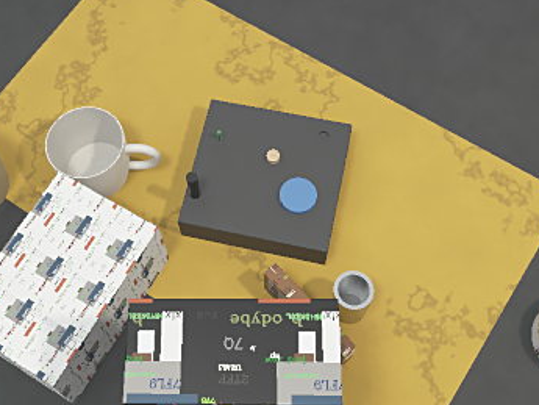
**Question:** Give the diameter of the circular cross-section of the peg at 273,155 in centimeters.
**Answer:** 1.4 cm

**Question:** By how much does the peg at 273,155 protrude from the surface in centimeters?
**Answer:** 0.8 cm

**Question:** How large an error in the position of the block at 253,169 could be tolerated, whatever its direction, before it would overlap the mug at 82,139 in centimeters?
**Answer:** 3.9 cm

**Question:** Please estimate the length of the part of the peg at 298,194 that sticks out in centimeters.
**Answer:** 0.7 cm

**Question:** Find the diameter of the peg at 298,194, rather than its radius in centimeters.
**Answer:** 4.1 cm

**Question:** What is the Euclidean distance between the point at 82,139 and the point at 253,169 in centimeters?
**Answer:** 21.5 cm

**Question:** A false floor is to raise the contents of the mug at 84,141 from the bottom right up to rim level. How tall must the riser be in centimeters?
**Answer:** 7.7 cm

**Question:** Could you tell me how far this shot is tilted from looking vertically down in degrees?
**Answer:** 22 deg

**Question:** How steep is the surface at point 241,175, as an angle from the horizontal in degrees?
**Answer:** 0 deg

